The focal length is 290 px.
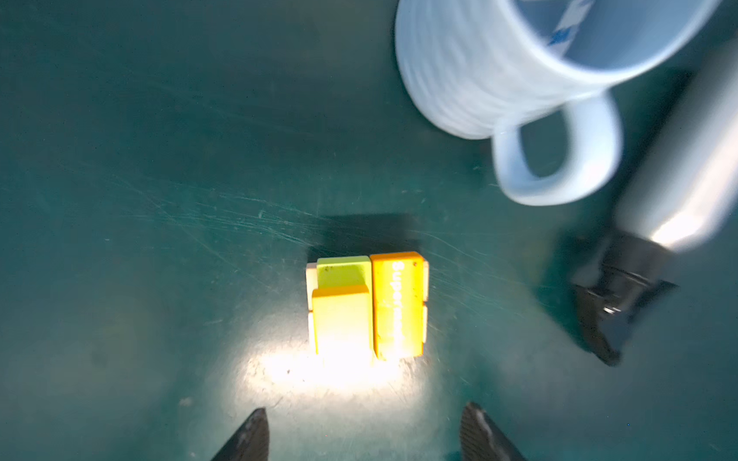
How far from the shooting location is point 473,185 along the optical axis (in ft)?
0.62

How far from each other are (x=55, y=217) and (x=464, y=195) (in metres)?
0.24

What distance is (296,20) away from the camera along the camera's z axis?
0.16 metres

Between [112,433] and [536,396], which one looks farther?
[536,396]

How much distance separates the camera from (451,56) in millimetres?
123

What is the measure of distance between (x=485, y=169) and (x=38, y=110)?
0.25 meters

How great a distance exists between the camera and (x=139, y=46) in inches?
6.10

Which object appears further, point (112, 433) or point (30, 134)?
point (112, 433)

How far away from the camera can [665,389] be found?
0.775ft

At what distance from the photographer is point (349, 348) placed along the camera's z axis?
149 mm

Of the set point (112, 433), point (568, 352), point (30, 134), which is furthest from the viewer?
point (568, 352)

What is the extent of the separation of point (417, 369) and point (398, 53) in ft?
0.61

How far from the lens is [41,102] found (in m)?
0.15

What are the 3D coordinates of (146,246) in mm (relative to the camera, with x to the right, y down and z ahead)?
(-131, 9, 168)

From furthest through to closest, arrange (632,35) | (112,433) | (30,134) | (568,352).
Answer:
1. (568,352)
2. (112,433)
3. (30,134)
4. (632,35)

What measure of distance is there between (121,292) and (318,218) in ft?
0.41

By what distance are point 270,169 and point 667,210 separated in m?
0.23

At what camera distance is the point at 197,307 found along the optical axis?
0.18 meters

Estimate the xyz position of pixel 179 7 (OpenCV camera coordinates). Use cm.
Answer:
(-9.7, -10.6, 15.5)

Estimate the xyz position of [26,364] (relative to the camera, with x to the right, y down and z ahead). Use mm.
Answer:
(-208, 75, 167)

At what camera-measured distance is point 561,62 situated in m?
0.10

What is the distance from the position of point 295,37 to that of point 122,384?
8.74 inches

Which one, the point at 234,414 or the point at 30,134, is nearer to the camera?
the point at 30,134
